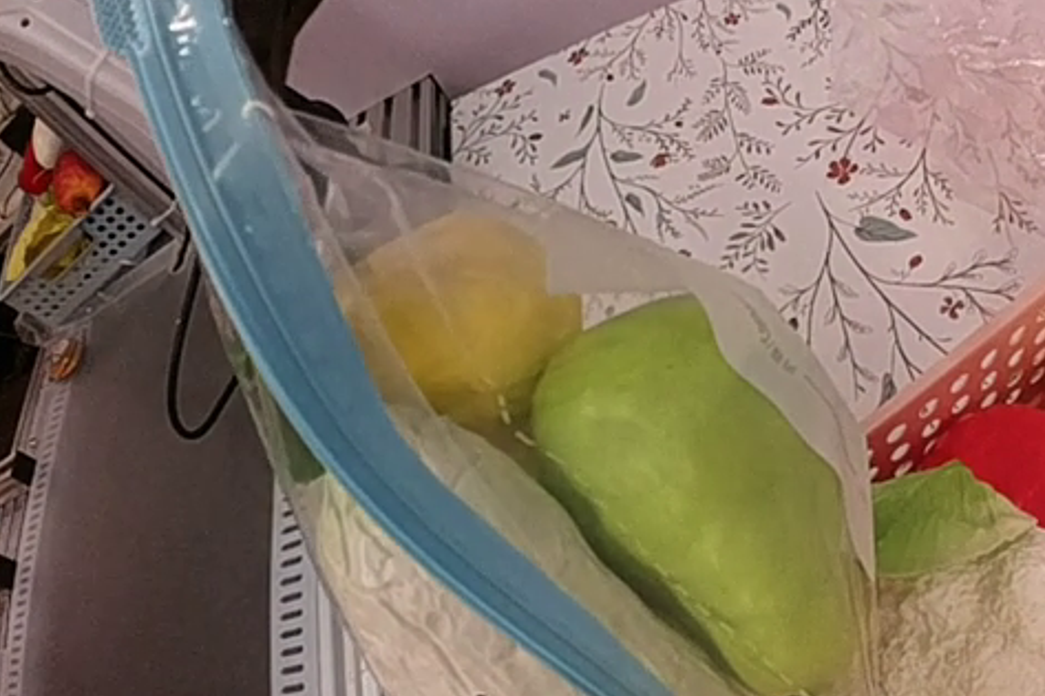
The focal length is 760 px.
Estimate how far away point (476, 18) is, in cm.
57.9
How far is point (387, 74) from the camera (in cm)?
60.7
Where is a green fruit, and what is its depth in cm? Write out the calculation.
Location: (683, 473)
Edge pixels: (623, 578), (799, 437)
Size in the image = sqrt((799 - 623)^2 + (578 - 437)^2) = 226 px
Physical size ≈ 4.2 cm
Depth = focal length * physical size / size in the image = 760 * 4.2 / 226 = 14.1 cm
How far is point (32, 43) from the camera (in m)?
0.306
